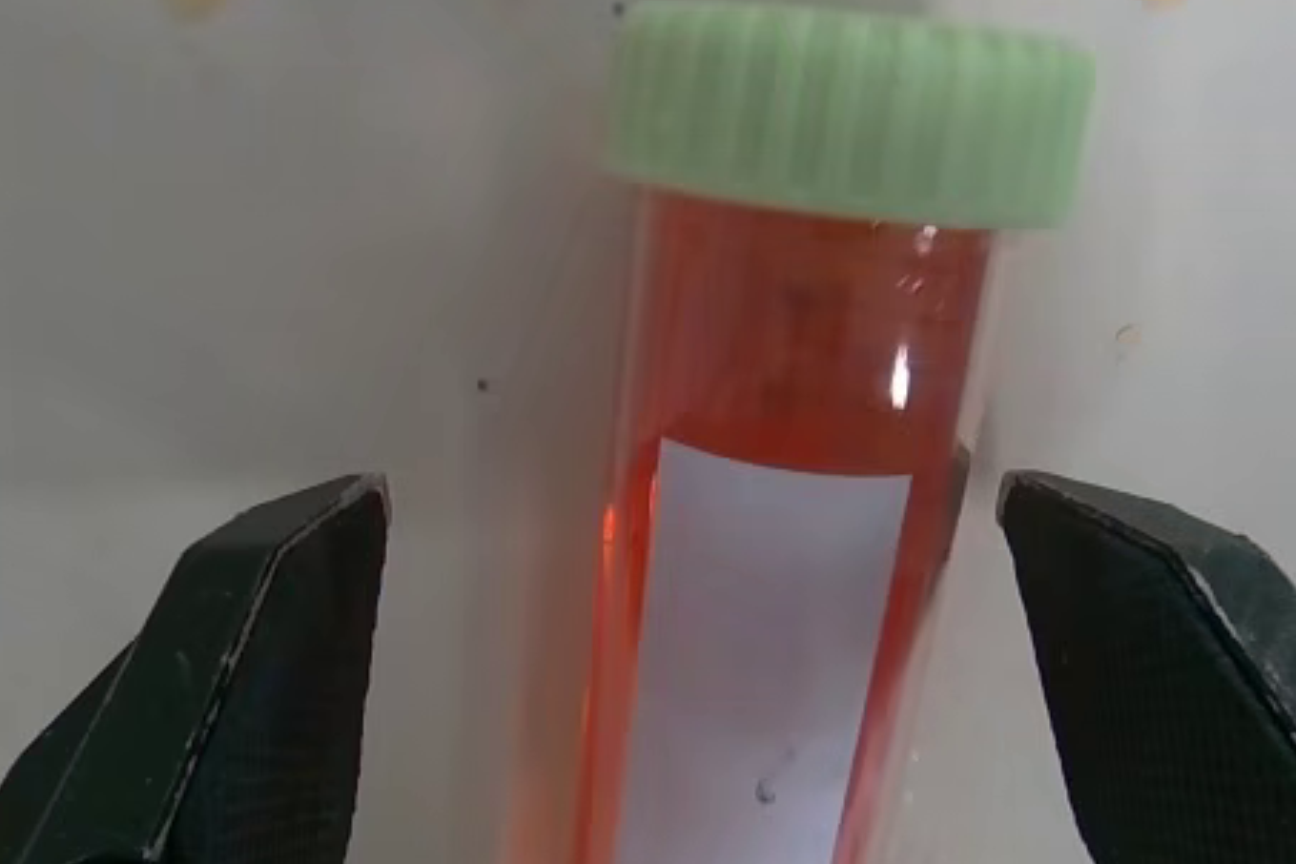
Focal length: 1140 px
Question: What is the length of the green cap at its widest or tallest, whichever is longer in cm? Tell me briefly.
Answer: A ruler laid along the green cap would read about 3.5 centimetres.

